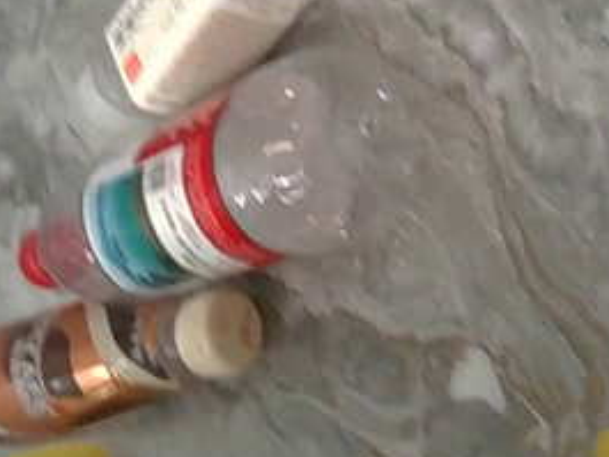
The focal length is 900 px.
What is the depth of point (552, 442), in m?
0.25
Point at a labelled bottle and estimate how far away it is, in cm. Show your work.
Position in the image: (51, 373)
Endpoints: (91, 304), (125, 409)
Apparent size = √((125 − 91)² + (409 − 304)²) = 110 px
Real size ≈ 4.5 cm
Distance = focal length × real size ÷ apparent size = 900 × 4.5 ÷ 110 = 36.8 cm
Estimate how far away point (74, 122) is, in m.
0.50
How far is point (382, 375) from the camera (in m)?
0.30
